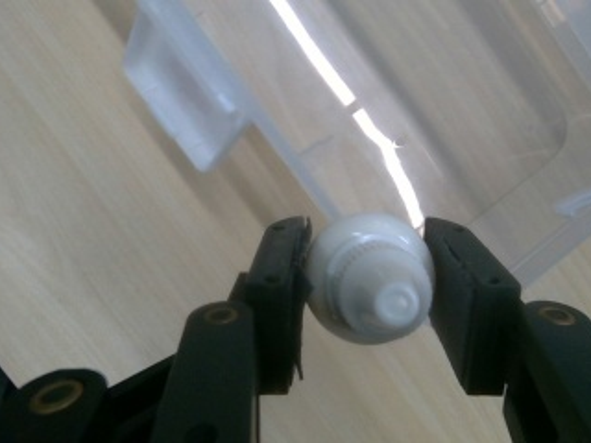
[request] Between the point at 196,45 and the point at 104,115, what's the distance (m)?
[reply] 0.127 m
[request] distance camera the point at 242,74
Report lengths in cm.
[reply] 26.1 cm
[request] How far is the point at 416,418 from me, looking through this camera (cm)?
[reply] 27.0 cm
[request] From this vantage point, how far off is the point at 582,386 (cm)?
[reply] 5.1 cm
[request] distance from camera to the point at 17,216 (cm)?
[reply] 26.0 cm
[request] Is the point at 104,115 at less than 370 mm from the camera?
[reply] yes
